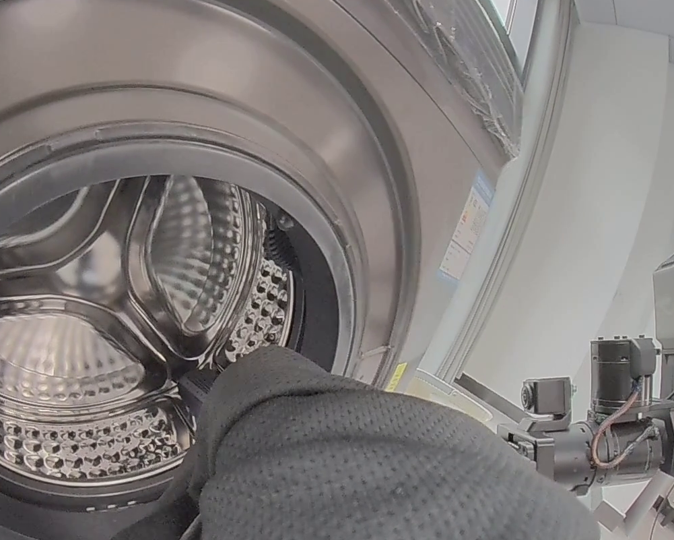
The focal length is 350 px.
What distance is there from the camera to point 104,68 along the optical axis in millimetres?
113

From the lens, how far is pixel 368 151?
231 mm

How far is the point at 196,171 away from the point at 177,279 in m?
0.37

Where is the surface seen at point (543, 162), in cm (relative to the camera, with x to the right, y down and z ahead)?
(136.4, -72.2, 220.1)

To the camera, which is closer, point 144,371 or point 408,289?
point 408,289

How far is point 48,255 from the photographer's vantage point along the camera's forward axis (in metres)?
0.32

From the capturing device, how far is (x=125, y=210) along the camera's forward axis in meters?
0.38

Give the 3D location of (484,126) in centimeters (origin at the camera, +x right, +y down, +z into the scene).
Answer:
(13.5, -13.0, 30.9)

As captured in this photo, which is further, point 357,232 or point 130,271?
point 130,271

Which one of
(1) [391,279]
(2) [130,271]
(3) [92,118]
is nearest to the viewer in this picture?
(3) [92,118]

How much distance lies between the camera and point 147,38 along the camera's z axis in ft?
0.40

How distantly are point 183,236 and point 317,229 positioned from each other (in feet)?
1.07

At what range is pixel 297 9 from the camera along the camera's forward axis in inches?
6.13

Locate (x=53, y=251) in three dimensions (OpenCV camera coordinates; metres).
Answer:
(-0.323, -0.034, 0.322)

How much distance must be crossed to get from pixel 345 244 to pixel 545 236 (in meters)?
2.50

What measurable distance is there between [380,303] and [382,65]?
0.18 m

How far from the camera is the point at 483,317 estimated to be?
7.350ft

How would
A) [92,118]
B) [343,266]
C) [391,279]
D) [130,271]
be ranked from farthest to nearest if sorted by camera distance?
[130,271], [391,279], [343,266], [92,118]

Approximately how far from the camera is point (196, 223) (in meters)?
0.48

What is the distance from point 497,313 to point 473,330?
339 mm

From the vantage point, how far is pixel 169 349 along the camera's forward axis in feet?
1.61

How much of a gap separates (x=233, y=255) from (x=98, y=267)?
21.1 cm

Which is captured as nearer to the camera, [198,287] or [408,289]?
[408,289]
